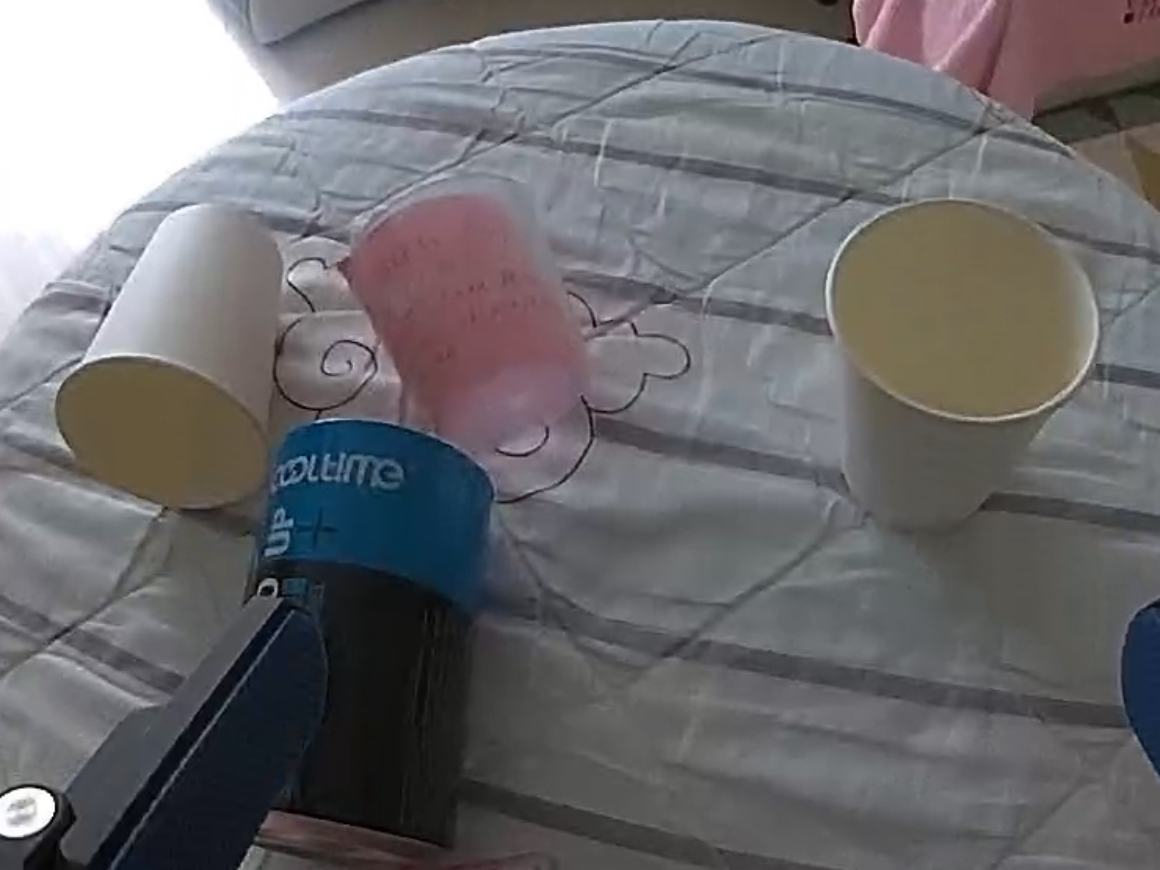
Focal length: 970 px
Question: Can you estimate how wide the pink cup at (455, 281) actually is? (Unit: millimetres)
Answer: 57 mm

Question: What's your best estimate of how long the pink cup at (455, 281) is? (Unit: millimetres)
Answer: 85 mm

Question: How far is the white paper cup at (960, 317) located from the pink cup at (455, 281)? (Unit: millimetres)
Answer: 149 mm

